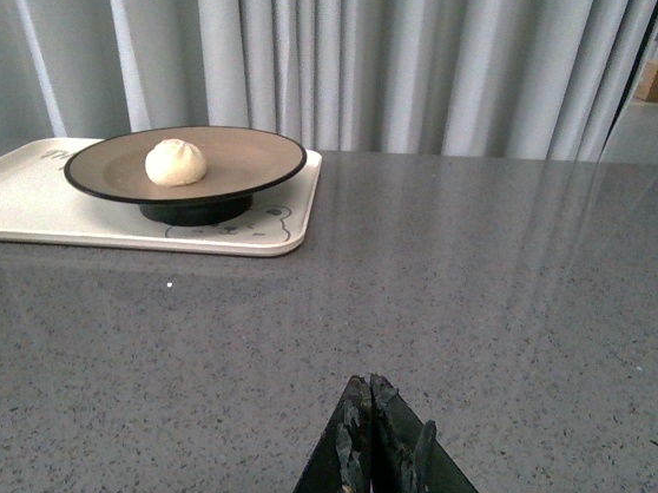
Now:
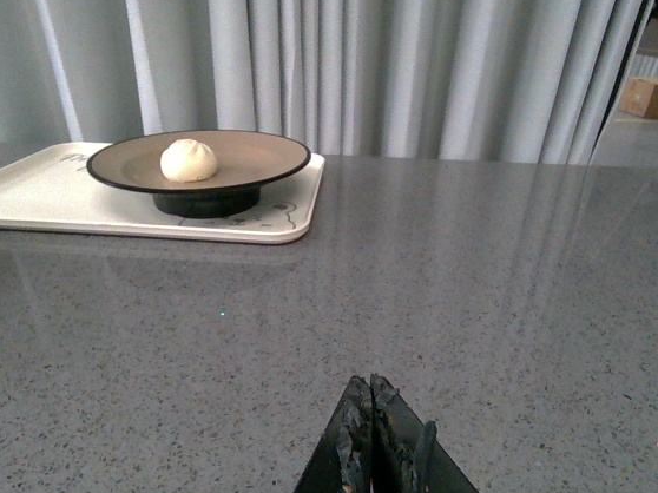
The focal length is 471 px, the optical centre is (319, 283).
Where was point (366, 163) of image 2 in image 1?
[365, 160]
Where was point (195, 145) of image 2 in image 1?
[182, 146]
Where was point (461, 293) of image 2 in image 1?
[469, 314]
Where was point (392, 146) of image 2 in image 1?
[392, 141]
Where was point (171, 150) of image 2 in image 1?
[156, 152]
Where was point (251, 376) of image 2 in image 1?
[240, 421]
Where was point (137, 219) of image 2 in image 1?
[119, 228]
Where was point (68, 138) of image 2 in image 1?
[51, 132]
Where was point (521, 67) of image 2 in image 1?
[530, 58]
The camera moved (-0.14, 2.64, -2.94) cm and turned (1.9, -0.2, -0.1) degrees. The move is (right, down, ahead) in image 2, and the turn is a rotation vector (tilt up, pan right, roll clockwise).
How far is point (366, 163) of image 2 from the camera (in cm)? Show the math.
In image 1: (365, 160)
Lens distortion: small
Without the rotation = (365, 160) rotated by (-1.9, 0.2, 0.1) degrees = (366, 177)
Shift in y = 177 - 163 = 14 px
Pixels from centre = 177 - 283 = -106 px
Depth = (focal length × move down - pixels from centre × move ahead) / shift = (471 × 2.64 - (-106) × (-2.94)) / 14 = (1243.44 - 311.64) / 14 = 931.8 / 14 = 66.6 cm
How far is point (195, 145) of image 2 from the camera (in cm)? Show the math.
In image 1: (182, 146)
Lens distortion: small
Without the rotation = (182, 146) rotated by (-1.9, 0.2, 0.1) degrees = (185, 163)
Shift in y = 163 - 145 = 18 px
Pixels from centre = 163 - 283 = -120 px
Depth = (focal length × move down - pixels from centre × move ahead) / shift = (471 × 2.64 - (-120) × (-2.94)) / 18 = (1243.44 - 352.8) / 18 = 890.64 / 18 = 49.5 cm
